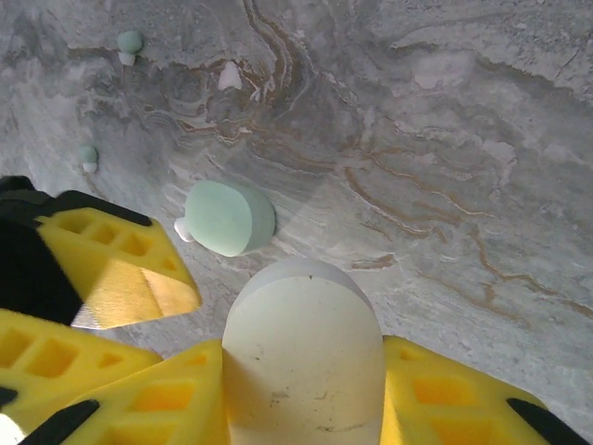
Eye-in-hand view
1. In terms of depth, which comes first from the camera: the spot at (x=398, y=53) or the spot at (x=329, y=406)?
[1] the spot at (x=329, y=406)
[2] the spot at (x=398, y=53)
1
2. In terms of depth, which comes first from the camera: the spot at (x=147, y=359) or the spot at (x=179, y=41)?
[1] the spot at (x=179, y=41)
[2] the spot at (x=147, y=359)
2
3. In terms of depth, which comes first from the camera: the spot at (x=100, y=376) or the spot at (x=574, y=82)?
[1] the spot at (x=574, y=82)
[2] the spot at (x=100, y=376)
2
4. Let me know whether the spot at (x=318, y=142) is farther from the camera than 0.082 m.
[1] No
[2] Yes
2
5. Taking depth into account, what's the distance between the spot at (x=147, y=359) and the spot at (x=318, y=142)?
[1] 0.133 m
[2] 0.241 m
1
